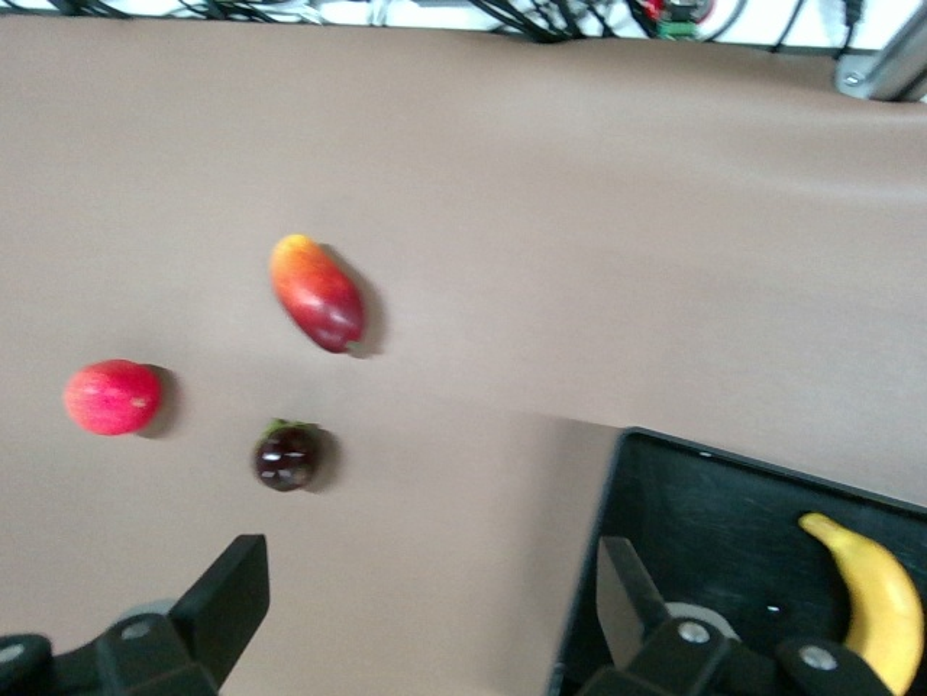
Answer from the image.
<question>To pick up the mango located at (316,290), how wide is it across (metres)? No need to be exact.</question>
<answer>Around 0.06 m across.</answer>
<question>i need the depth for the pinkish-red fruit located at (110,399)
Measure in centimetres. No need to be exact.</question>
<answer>The camera is 53 cm from the pinkish-red fruit located at (110,399).</answer>
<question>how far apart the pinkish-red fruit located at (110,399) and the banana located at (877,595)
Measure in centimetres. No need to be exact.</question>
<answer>66 cm</answer>
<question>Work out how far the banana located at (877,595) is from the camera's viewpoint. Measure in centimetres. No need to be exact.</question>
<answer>It's 41 cm away.</answer>
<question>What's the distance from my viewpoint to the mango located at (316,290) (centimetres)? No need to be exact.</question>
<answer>49 cm or so.</answer>
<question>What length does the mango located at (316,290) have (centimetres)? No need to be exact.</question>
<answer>Probably 12 cm.</answer>
